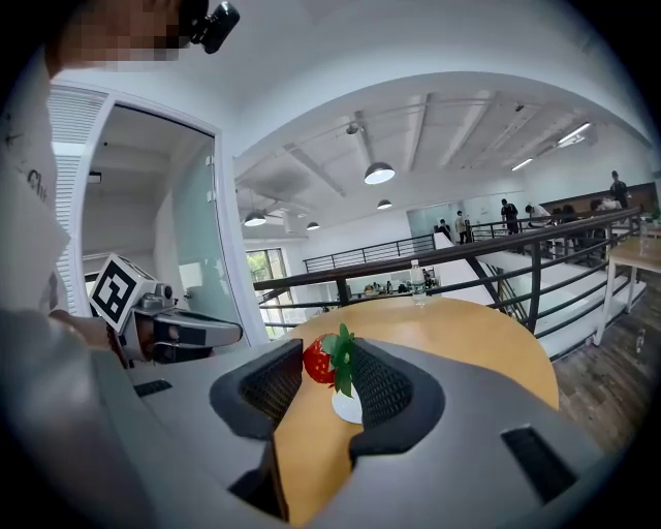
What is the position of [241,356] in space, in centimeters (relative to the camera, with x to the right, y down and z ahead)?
(-4.7, 5.1, 6.8)

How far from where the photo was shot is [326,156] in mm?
3719

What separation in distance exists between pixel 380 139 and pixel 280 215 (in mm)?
3616

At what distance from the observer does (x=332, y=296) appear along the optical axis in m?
6.878

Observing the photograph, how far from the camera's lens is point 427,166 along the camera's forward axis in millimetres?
4896

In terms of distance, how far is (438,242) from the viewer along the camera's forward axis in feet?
15.495

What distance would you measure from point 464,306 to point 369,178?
2.426 metres

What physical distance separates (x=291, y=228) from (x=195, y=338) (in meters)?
4.764

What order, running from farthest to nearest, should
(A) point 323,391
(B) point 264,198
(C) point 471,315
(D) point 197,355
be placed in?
(B) point 264,198 > (C) point 471,315 > (A) point 323,391 > (D) point 197,355

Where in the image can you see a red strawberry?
(317, 361)

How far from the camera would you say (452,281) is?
3744 millimetres

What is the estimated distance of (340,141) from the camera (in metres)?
3.189

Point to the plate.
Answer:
(347,407)

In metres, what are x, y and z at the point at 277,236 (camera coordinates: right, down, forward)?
(-2.072, -0.975, 5.858)

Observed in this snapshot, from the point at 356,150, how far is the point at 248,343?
4663 millimetres

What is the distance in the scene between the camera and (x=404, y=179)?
17.452ft

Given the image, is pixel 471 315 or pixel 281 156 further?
pixel 281 156

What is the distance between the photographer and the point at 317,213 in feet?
21.372

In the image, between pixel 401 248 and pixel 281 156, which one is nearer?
pixel 281 156
